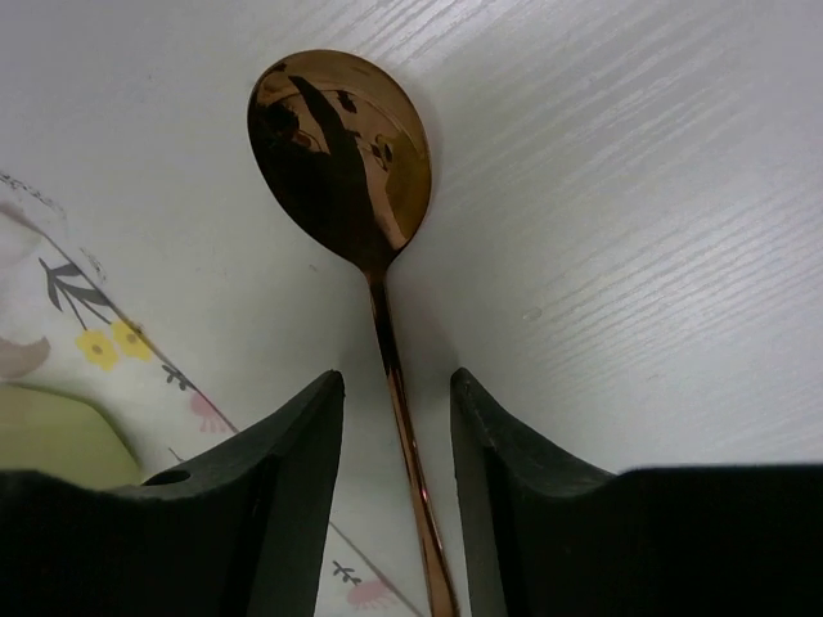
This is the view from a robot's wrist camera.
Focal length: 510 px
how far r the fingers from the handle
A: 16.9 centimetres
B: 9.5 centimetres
B
